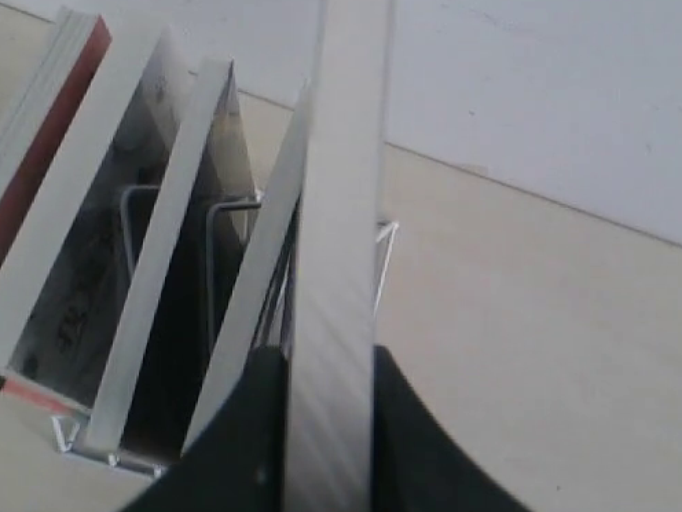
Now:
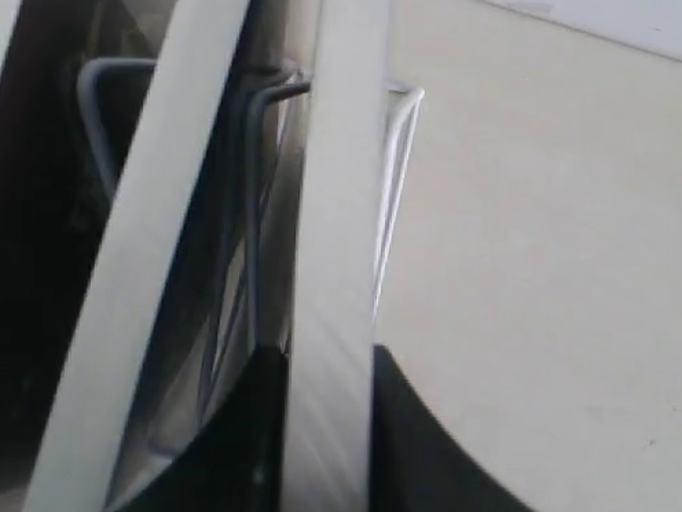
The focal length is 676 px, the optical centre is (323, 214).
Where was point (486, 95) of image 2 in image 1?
[442, 228]
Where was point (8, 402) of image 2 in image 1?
[162, 383]
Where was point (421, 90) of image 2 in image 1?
[396, 223]
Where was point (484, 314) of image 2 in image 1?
[439, 386]
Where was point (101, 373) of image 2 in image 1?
[231, 351]
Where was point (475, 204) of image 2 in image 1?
[433, 305]
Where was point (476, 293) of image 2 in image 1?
[433, 370]
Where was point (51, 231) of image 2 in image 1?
[187, 294]
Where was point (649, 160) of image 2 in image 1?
[557, 278]
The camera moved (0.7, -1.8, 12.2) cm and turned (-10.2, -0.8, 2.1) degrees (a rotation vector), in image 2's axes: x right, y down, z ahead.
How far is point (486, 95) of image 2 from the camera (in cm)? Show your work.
Same point in image 1: (442, 228)
Lens distortion: small
With the camera's turn undone = (442, 228) rotated by (10.2, 0.8, -2.1) degrees = (452, 102)
Shift in x = 452 - 486 = -34 px
Pixels from centre = 452 - 323 = 129 px
Depth = (focal length · move right - pixels from centre · move ahead) / shift = (676 · 0.7 - 129 · 12.2) / (-34) = (473.2 - 1573.8) / (-34) = -1100.6 / (-34) = 32.4 cm
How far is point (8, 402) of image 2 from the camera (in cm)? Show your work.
Same point in image 1: (162, 383)
Lens distortion: small
With the camera's turn undone = (162, 383) rotated by (10.2, 0.8, -2.1) degrees = (180, 264)
Shift in x = 180 - 8 = 172 px
Pixels from centre = 180 - 323 = -143 px
Depth = (focal length · move right - pixels from centre · move ahead) / shift = (676 · 0.7 - (-143) · 12.2) / 172 = (473.2 - (-1744.6)) / 172 = 2217.8 / 172 = 12.9 cm
